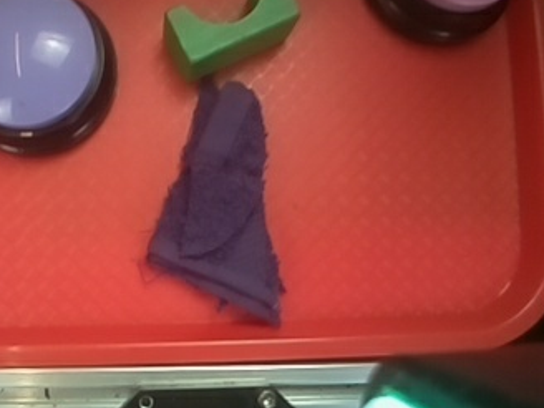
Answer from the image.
What's the distance from my viewpoint to the lavender near 29,60?
Options: 124 millimeters | 246 millimeters
246 millimeters
Farther one, the spot at 60,14 or the spot at 491,301?
Options: the spot at 491,301 | the spot at 60,14
the spot at 491,301
Checking: how far is the green block near 231,48 from my camera right now?
Options: 776 millimeters | 466 millimeters | 280 millimeters
280 millimeters
What's the straight distance from the lavender near 29,60 over to the green block near 231,48?
Options: 184 millimeters | 99 millimeters
99 millimeters
Checking: how far is the spot at 287,73 from my camera right now?
Options: 542 millimeters | 310 millimeters | 101 millimeters | 177 millimeters
310 millimeters
Estimate the true distance between the spot at 110,219 and the spot at 480,244.
Options: 709 millimeters | 201 millimeters | 1331 millimeters | 377 millimeters
201 millimeters
